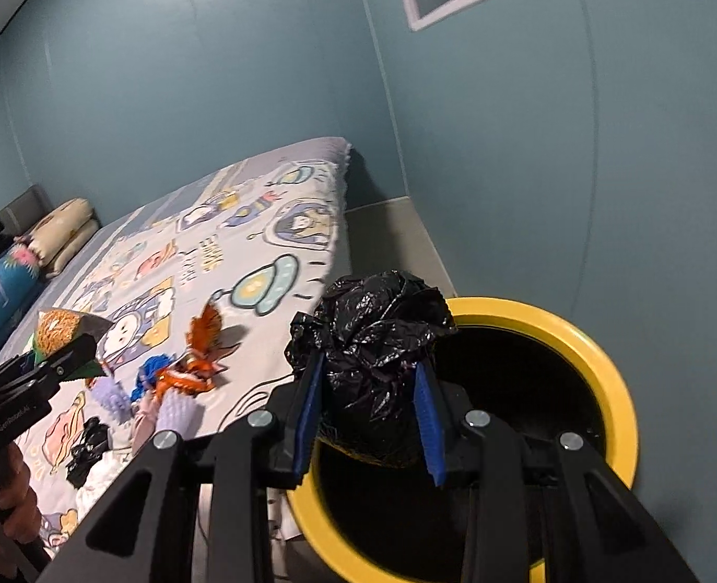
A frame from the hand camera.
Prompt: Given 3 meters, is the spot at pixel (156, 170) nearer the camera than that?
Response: yes

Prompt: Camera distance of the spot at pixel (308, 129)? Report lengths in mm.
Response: 1509 millimeters from the camera.

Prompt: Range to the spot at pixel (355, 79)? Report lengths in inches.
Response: 53.3 inches, roughly.

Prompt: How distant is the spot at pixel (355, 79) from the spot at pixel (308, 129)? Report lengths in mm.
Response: Close to 361 millimeters.

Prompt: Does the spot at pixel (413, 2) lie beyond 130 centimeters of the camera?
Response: no

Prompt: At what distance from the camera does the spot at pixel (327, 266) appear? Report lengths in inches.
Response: It's roughly 22.9 inches from the lens.

